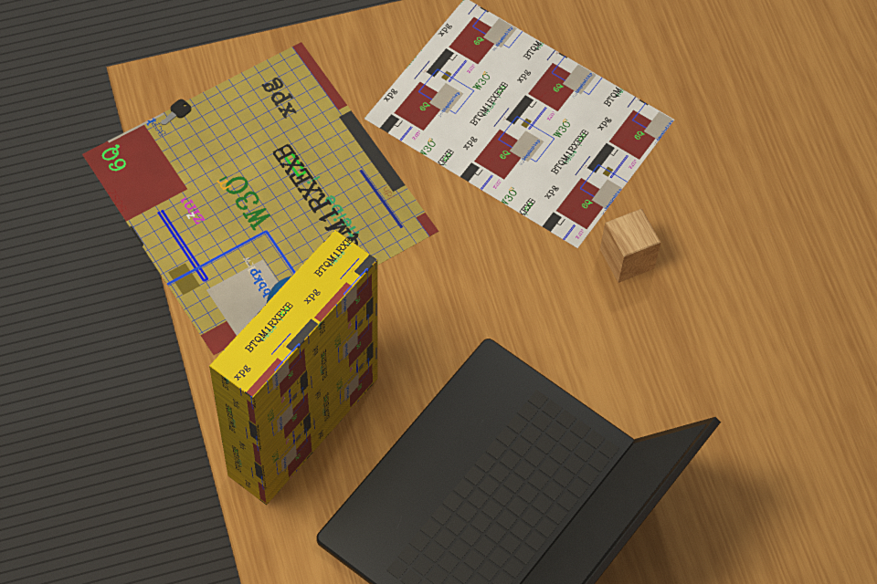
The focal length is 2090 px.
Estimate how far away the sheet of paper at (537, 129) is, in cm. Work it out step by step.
Physical size ≈ 29.5 cm
Opposite edges: (416, 56), (625, 183)
Size in the image = sqrt((625 - 416)^2 + (183 - 56)^2) = 245 px
Distance from the camera = focal length * physical size / size in the image = 2090 * 29.5 / 245 = 251.7 cm
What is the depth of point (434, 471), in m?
2.23
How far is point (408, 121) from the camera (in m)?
2.44
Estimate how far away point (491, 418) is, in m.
2.26
